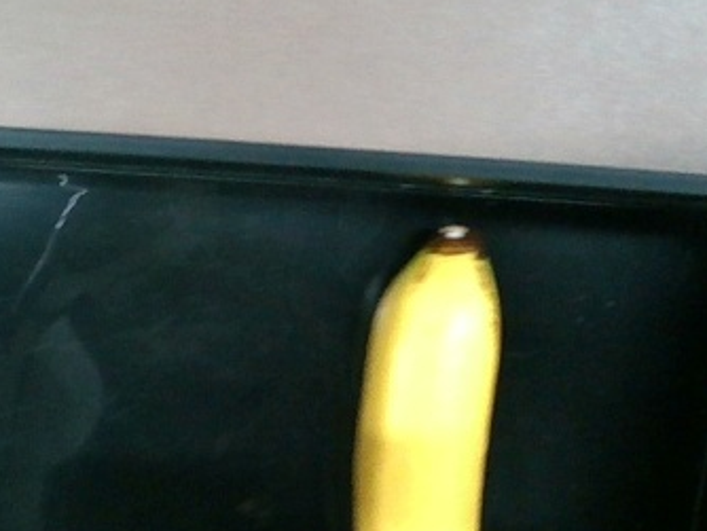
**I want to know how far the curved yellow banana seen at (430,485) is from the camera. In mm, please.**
230 mm

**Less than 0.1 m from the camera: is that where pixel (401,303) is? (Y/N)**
N

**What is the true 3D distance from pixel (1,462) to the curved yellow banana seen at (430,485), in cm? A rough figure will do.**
14 cm

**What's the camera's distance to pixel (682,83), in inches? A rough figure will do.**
10 in

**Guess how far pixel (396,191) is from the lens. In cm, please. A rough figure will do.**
26 cm

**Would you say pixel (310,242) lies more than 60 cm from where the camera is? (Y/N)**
N

